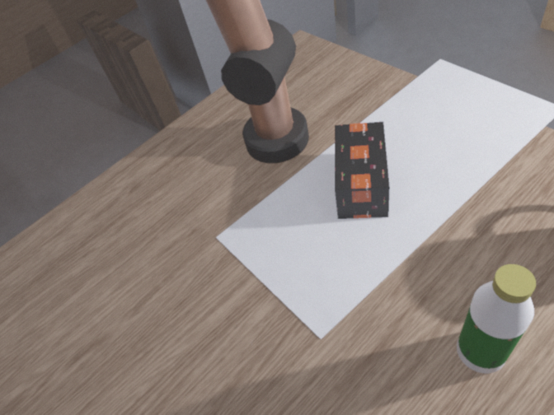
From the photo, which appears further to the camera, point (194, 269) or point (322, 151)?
point (322, 151)

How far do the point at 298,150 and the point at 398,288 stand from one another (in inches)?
10.68

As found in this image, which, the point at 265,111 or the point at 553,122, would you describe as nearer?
the point at 265,111

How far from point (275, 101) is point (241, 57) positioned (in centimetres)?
9.6

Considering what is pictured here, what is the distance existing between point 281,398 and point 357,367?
0.092m

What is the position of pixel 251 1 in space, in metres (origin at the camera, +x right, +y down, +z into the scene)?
(-0.032, -0.253, 0.563)

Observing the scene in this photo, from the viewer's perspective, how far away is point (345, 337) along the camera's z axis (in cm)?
54.7

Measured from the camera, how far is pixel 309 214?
0.663 meters

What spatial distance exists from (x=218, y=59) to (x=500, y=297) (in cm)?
184.8

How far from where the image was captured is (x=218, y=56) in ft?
6.647

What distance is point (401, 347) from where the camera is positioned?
52.9 cm

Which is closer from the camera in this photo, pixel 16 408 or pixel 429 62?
pixel 16 408

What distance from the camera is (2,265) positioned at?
0.703m

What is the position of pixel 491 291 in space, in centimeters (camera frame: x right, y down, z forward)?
(18.6, 7.3, 40.8)

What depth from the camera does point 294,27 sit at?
2267mm

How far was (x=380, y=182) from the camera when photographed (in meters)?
0.593

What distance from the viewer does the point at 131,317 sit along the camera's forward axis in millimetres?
609

